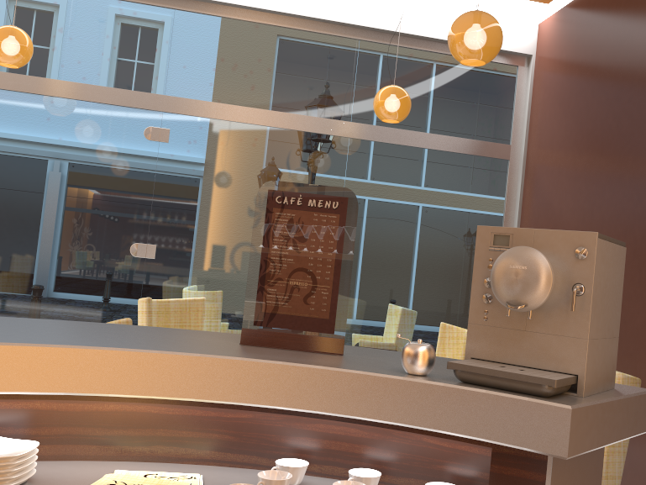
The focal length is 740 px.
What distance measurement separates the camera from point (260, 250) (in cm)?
187

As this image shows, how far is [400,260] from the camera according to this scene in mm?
6747

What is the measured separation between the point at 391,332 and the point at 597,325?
5203 millimetres

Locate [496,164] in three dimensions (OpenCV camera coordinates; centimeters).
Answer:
(163, -73, 691)

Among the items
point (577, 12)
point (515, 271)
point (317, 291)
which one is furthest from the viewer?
point (577, 12)

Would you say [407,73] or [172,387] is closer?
[172,387]

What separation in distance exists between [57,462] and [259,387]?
494 mm

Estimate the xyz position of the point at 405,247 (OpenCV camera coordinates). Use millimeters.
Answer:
(750, 46, 6755)

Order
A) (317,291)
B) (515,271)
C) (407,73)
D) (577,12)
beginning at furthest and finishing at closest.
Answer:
(407,73) > (577,12) > (317,291) > (515,271)

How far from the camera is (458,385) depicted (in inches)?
59.2

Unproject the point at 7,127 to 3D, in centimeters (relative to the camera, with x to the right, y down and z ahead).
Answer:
(-259, -95, 623)

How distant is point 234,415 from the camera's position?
177 cm

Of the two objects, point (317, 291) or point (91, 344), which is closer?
point (91, 344)

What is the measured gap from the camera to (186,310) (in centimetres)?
526

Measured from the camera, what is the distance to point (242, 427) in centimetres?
177

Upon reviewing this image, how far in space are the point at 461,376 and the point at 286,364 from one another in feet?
1.22

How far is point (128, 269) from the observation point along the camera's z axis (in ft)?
20.9

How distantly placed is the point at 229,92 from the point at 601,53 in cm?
309

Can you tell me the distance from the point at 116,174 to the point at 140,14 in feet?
4.54

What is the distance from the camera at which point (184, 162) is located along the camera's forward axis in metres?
6.45

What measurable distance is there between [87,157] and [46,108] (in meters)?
0.52

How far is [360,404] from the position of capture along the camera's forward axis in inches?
61.7
